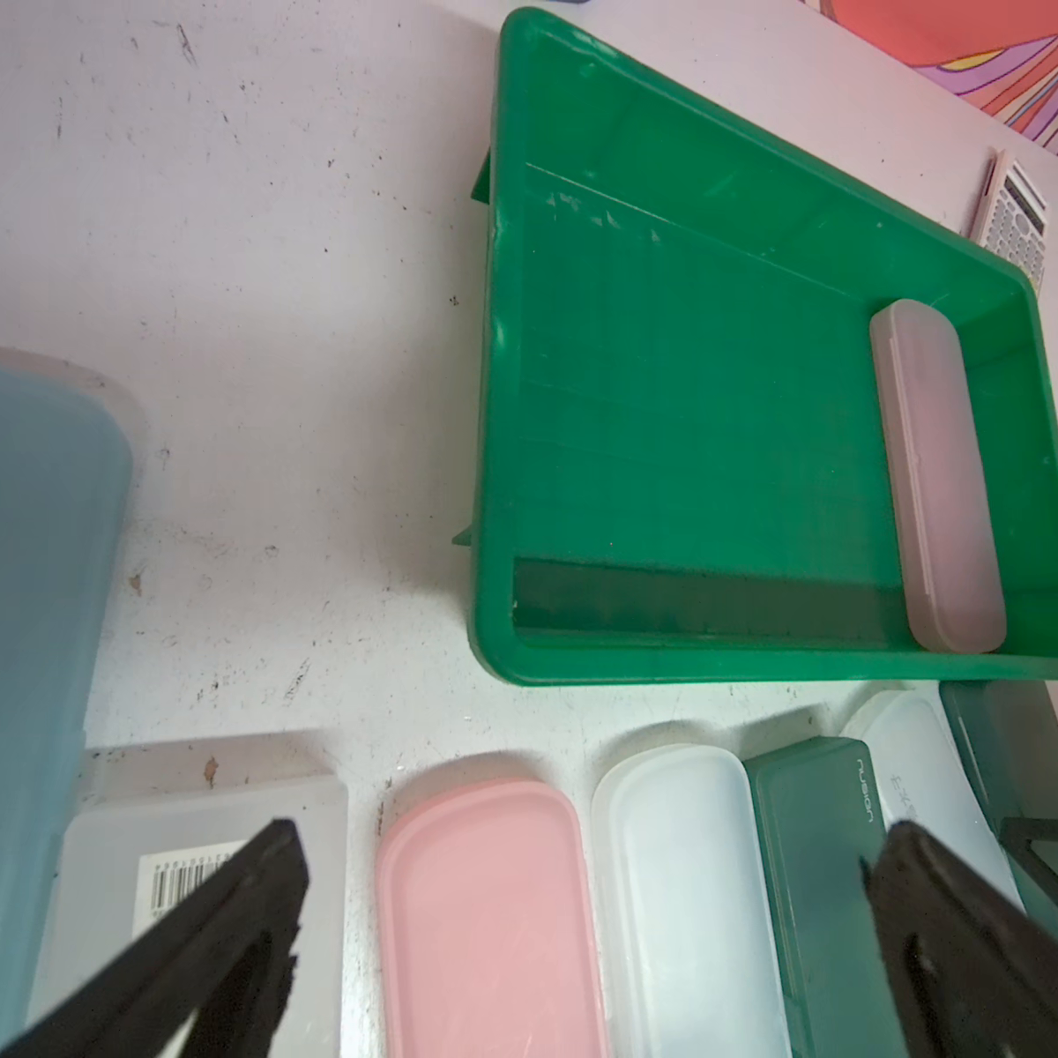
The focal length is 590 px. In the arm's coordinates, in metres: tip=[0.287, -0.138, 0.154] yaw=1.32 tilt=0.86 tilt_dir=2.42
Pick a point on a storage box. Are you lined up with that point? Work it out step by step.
Storage box: pixel (745, 667)
Spot straight below the gripper: (405, 766)
Offset right in the picture ≈ 0.110 m
Offset up in the picture ≈ 0.032 m
Picture right, in the arm's axes = (cos(yaw), sin(yaw)) = (cos(1.32), sin(1.32)) = (0.248, 0.969)
Picture up, in the arm's axes = (-sin(yaw), cos(yaw)) = (-0.969, 0.248)
Move = offset right × picture right + offset up × picture up = 0.110 × (0.248, 0.969) + 0.032 × (-0.969, 0.248) = (-0.004, 0.115) m
Goal = tip + move = (0.287, -0.138) + (-0.004, 0.115) = (0.283, -0.023) m
Length of the move = √((-0.004)² + 0.115²) = 0.115 m
Lined up (within 0.02 m)? 0.115 ≥ 0.02, so no
